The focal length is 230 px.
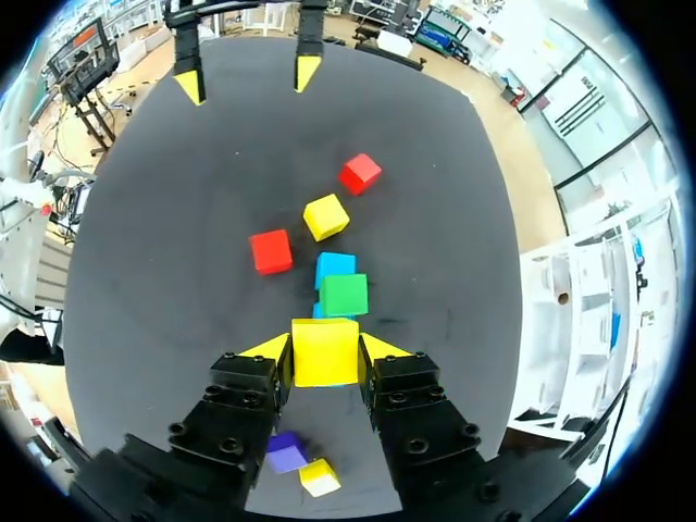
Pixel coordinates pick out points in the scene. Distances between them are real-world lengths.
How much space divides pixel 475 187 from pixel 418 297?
0.220 meters

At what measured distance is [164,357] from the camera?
16.3 cm

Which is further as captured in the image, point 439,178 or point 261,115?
point 439,178

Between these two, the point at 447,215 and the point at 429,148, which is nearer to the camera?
the point at 447,215

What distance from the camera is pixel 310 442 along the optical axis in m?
0.173

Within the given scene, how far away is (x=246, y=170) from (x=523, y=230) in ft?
7.040

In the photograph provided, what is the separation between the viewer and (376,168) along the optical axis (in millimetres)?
234

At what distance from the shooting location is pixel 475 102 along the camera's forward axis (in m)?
1.940

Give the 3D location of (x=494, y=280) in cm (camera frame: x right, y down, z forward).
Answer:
(23.2, 3.8, 27.2)

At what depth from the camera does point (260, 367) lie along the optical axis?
0.220 ft

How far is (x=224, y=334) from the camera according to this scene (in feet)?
0.608

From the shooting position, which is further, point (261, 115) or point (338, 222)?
point (261, 115)

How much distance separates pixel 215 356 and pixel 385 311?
0.566ft

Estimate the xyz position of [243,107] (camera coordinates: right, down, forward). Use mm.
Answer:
(-125, -202, 253)

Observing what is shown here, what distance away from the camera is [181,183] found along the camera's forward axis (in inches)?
8.25

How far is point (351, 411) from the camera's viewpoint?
0.625ft

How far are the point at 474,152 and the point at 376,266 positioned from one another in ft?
1.027
